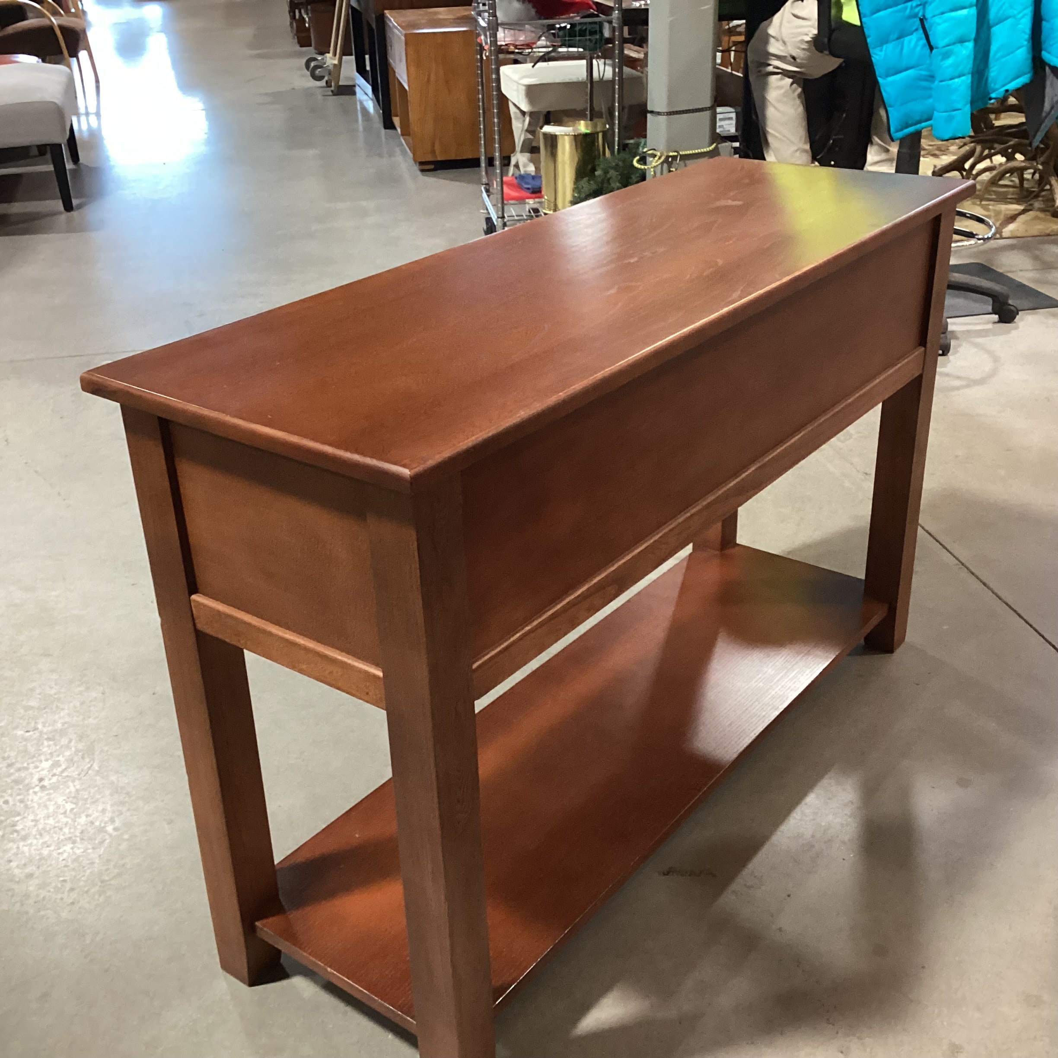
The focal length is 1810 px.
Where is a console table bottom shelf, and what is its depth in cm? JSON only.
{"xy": [583, 766], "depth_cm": 237.1}
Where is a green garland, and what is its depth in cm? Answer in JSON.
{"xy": [610, 175], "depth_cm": 449.8}
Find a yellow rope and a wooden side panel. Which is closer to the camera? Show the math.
Yellow rope: pixel (666, 157), depth ≈ 447.3 cm
Wooden side panel: pixel (679, 434), depth ≈ 198.4 cm
Depths: 198.4 < 447.3
Closer: wooden side panel
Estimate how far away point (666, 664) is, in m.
2.60
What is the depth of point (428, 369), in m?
1.84
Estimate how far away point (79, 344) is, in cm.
428.1
